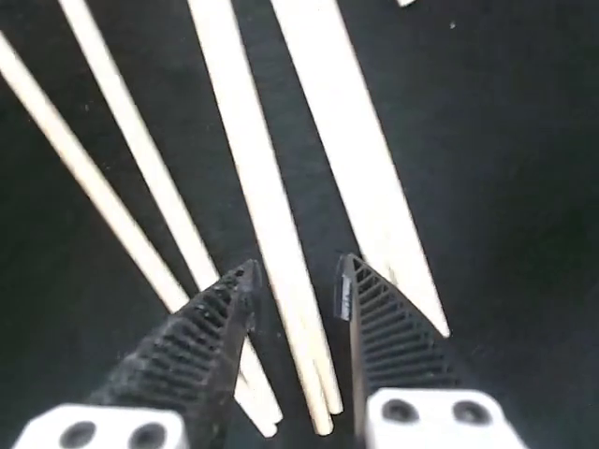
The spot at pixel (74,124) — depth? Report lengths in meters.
0.131
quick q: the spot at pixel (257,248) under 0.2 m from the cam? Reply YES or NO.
YES
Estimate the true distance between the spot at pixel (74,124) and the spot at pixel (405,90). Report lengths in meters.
0.105
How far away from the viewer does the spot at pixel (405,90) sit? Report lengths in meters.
0.139
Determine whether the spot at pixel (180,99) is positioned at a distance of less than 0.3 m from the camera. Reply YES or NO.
YES
